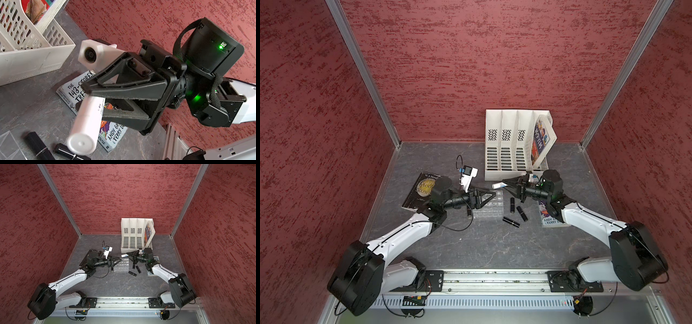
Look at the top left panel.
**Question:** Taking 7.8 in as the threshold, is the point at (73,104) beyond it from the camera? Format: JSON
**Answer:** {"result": true}

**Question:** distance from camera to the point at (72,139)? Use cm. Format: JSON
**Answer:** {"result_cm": 10.2}

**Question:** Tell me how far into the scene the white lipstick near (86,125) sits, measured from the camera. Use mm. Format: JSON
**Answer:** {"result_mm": 108}

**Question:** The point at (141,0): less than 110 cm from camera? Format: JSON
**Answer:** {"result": true}

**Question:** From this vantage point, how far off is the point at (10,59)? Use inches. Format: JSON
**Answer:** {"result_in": 11.2}

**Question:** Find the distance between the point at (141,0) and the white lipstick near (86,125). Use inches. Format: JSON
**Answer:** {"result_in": 25.9}

